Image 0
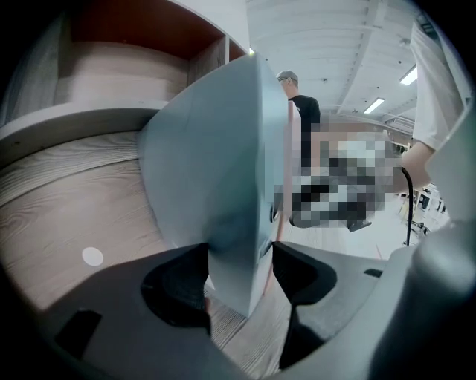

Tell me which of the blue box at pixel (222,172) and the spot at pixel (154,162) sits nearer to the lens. The blue box at pixel (222,172)
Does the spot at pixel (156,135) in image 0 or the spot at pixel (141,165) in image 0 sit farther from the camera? The spot at pixel (141,165) in image 0
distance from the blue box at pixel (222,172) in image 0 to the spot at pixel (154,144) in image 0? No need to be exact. 92 millimetres
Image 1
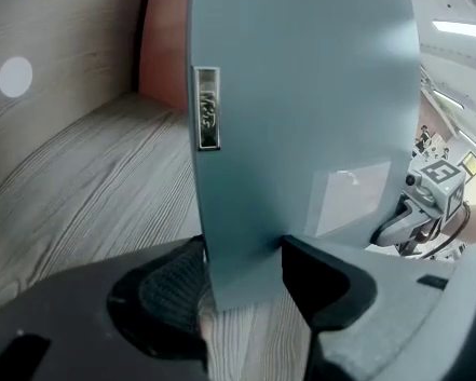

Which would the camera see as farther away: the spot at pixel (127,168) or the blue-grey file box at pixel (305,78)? The spot at pixel (127,168)
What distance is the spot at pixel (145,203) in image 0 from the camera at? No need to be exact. 202 millimetres
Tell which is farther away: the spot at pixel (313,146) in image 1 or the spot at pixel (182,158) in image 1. The spot at pixel (182,158) in image 1
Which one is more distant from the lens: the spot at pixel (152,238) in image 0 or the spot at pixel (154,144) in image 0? The spot at pixel (152,238) in image 0
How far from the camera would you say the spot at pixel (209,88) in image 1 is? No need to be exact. 42 millimetres
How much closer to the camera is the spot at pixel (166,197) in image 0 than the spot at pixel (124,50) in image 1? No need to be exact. 108 millimetres
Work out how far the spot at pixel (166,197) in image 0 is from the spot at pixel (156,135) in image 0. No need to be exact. 62 millimetres
